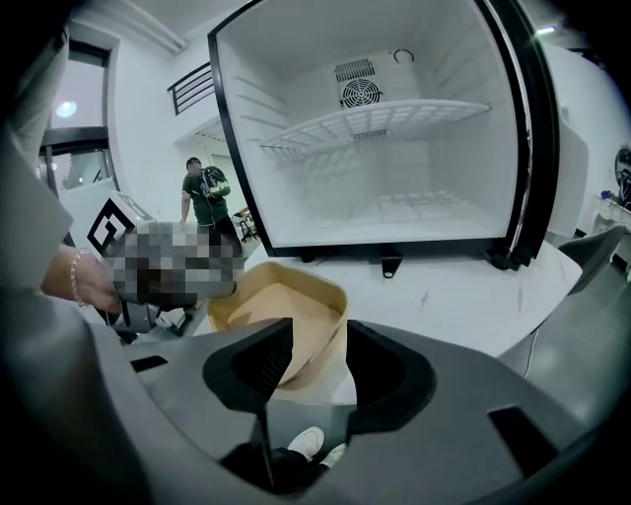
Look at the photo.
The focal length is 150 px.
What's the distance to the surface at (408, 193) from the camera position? 31.6 cm
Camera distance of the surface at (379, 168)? 31.4 cm
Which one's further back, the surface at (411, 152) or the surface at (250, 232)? The surface at (250, 232)
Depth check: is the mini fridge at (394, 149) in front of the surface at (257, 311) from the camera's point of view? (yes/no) No
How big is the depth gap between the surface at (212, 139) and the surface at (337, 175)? 235.5 cm
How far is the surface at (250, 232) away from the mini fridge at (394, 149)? 367.7 cm
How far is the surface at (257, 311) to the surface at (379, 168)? 37.7 cm
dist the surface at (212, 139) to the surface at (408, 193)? 440.8 cm
